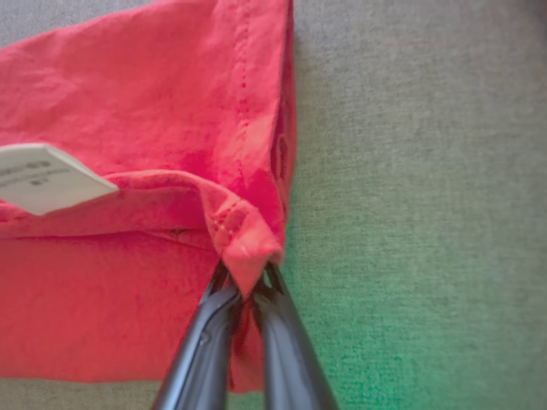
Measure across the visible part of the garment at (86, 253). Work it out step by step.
True size ~ 14.4 cm
Opposite edges: (86, 23), (86, 381)
Apparent size = 381 - 23 = 358 px
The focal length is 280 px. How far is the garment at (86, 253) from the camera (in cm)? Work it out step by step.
Distance from the camera = focal length * true size / apparent size = 280 * 14.4 / 358 = 11.3 cm
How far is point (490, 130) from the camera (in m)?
0.089
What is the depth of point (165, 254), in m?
0.106
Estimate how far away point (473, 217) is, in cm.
8.9
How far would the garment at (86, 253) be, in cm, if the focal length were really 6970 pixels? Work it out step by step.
Distance from the camera = focal length * true size / apparent size = 6970 * 14.4 / 358 = 280.4 cm
